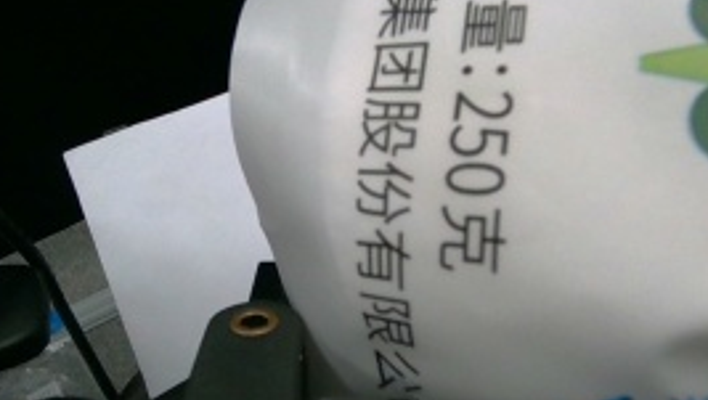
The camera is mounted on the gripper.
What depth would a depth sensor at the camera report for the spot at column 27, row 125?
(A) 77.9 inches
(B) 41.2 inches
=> (B)
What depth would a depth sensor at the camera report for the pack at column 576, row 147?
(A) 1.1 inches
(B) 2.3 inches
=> (B)
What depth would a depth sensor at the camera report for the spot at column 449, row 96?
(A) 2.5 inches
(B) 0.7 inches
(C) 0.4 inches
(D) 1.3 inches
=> (A)
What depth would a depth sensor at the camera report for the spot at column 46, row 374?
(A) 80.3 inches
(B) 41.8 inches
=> (B)
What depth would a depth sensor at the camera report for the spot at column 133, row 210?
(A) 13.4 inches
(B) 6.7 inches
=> (A)
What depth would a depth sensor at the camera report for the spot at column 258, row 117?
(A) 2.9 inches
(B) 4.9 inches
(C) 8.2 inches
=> (A)
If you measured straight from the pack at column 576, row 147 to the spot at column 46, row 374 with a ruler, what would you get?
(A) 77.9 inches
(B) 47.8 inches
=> (B)
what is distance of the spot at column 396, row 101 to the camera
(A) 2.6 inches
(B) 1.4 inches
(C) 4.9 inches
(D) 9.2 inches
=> (A)
